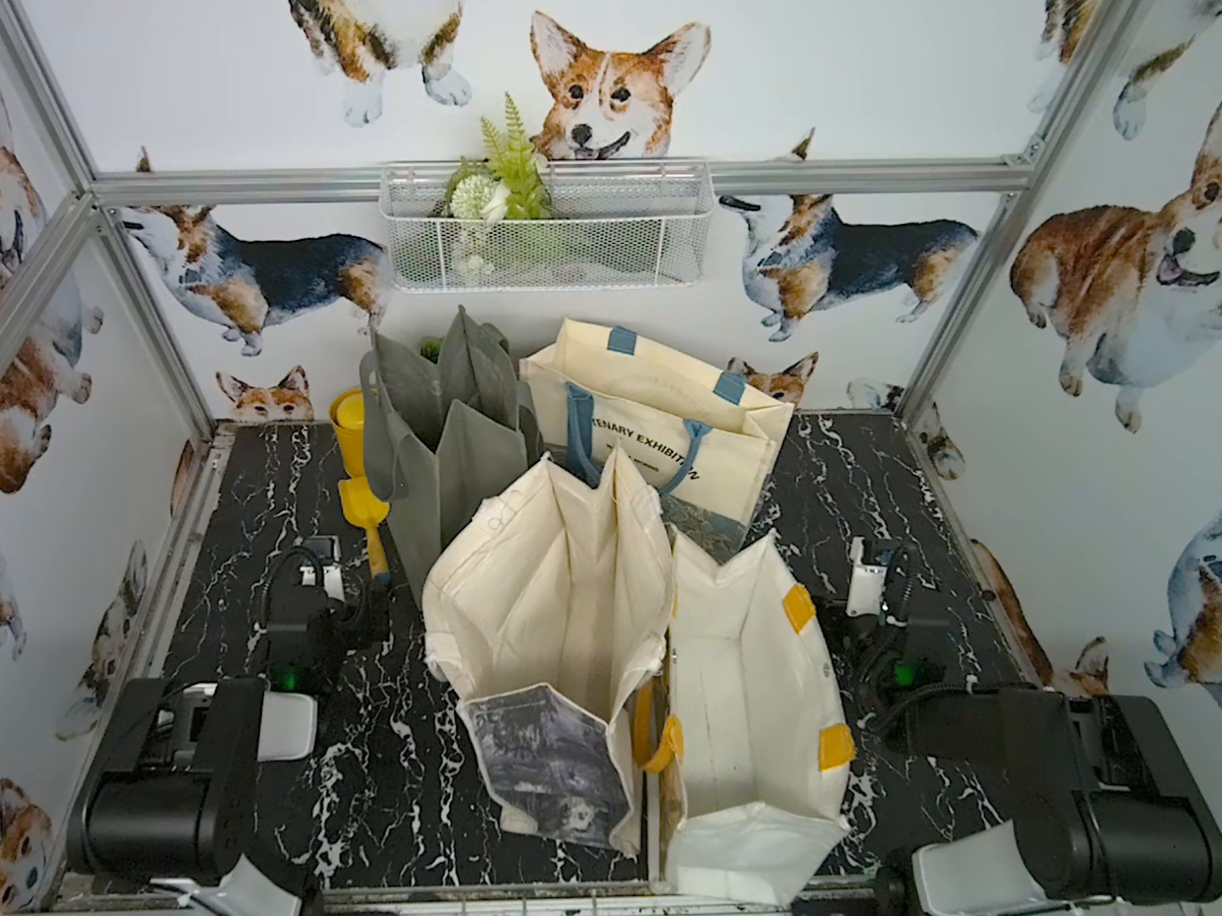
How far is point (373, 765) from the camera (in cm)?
88.1
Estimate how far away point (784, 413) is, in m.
0.927
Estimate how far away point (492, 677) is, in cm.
85.4
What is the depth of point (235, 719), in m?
0.508
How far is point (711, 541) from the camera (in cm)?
104.8
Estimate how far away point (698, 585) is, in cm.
82.5
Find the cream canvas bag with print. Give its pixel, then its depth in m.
(550, 600), 0.931 m
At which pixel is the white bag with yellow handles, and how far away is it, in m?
(749, 730), 0.893 m
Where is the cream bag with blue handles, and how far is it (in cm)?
(705, 436), 90.4 cm
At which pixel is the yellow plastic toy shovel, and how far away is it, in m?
(366, 506), 1.123 m
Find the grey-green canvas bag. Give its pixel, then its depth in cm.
(449, 420), 85.2 cm
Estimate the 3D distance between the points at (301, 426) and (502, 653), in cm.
59.0
